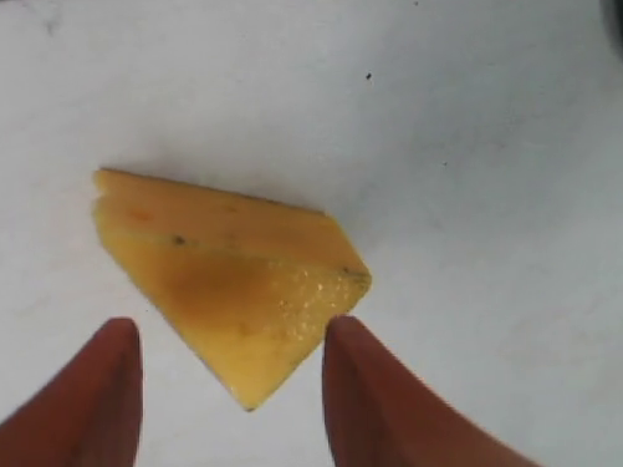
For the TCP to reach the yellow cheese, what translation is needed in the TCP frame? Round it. 0 centimetres right / 1 centimetre up / 3 centimetres forward
